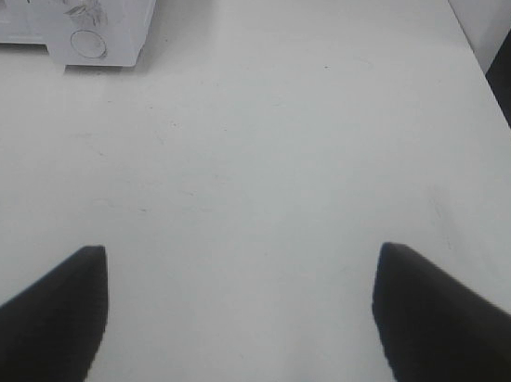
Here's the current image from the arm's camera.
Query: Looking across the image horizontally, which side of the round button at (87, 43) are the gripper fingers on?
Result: right
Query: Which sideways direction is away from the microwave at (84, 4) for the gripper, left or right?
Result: right
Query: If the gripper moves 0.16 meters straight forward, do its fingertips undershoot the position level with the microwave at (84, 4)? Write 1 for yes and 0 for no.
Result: 1
